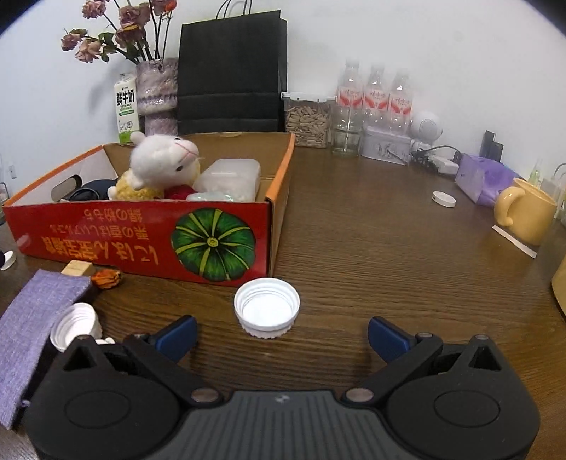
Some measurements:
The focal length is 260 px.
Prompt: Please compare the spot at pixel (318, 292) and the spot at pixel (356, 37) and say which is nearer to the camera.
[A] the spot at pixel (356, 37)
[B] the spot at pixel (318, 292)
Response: B

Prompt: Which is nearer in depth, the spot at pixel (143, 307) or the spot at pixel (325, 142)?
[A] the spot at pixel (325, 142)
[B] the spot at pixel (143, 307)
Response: B

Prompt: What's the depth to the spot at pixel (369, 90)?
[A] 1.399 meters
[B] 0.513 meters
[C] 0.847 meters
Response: B

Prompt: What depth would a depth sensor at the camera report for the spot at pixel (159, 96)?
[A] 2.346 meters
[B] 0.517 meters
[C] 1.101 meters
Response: B

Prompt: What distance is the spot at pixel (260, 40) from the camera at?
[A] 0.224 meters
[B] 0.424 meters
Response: B

